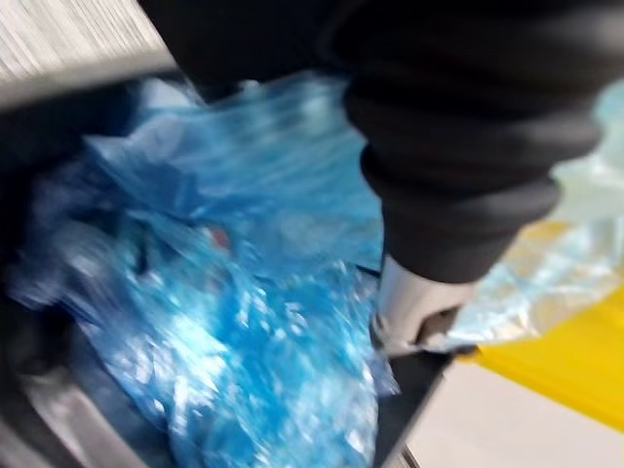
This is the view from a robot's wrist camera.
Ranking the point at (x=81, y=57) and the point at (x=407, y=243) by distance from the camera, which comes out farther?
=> the point at (x=81, y=57)
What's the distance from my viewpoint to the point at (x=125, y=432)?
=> around 18.7 centimeters
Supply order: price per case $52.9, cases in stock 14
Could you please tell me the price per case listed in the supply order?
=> The price per case is $52.9.
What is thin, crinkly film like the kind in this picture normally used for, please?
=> Wrapping or bagging things
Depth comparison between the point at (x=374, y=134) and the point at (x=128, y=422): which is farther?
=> the point at (x=128, y=422)
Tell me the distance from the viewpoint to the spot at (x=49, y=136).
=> around 13.6 centimeters
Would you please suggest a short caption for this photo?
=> Gripper above crinkled, shiny blue wrapping
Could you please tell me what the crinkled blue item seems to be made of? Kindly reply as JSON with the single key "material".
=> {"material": "thin plastic film"}
